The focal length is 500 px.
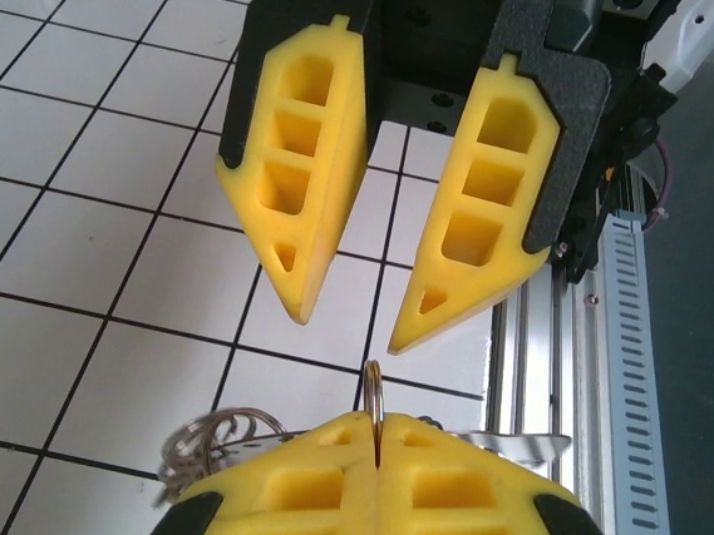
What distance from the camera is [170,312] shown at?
1.278 feet

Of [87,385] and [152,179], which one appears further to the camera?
[152,179]

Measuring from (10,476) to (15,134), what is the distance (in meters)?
0.300

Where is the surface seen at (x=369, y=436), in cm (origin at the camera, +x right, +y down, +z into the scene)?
(0.2, 2.7, 8.1)

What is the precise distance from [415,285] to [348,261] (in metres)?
0.322

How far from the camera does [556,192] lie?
0.325ft

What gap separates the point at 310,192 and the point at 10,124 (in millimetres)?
483

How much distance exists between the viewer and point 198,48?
0.531 metres

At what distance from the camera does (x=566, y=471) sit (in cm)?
36.2

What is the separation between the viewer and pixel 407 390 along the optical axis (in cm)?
37.9

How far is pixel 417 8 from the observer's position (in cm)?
11.8

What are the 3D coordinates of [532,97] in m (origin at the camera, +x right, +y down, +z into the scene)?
(0.036, -0.035, 0.099)

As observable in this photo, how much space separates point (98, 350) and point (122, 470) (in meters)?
0.090

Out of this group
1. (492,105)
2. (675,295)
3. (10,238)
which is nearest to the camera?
(492,105)

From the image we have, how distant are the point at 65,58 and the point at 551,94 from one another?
558 mm

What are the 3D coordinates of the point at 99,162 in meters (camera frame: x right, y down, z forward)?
(-0.232, -0.095, 0.449)

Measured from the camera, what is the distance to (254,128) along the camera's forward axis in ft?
0.348

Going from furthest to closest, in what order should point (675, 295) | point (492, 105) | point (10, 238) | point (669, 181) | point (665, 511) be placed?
1. point (669, 181)
2. point (675, 295)
3. point (10, 238)
4. point (665, 511)
5. point (492, 105)

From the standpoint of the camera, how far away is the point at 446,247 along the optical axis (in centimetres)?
10.7

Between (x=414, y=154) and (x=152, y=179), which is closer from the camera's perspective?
(x=152, y=179)

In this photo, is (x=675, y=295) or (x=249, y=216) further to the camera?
(x=675, y=295)

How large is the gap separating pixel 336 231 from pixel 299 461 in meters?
0.066

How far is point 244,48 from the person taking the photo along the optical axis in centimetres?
10.6
